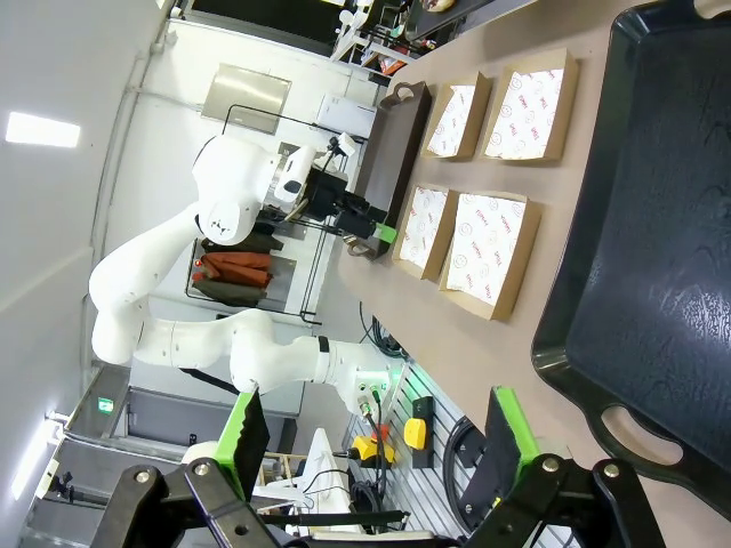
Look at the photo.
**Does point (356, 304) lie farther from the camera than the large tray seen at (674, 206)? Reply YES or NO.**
YES.

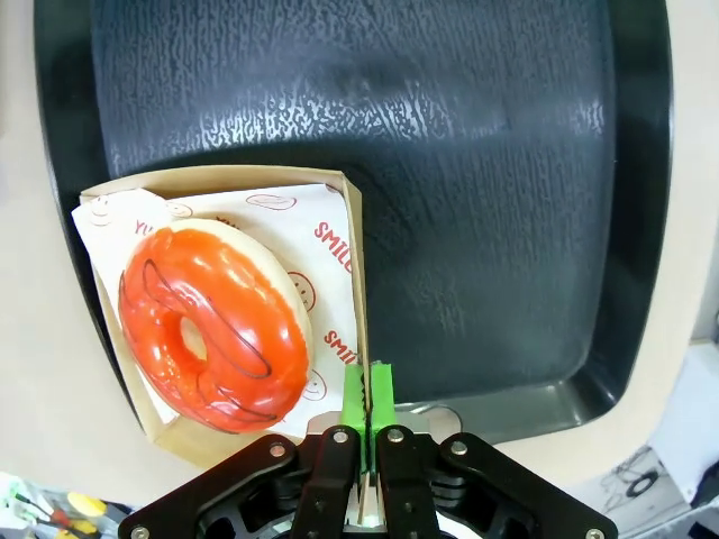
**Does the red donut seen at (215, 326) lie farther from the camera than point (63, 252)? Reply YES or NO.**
NO.

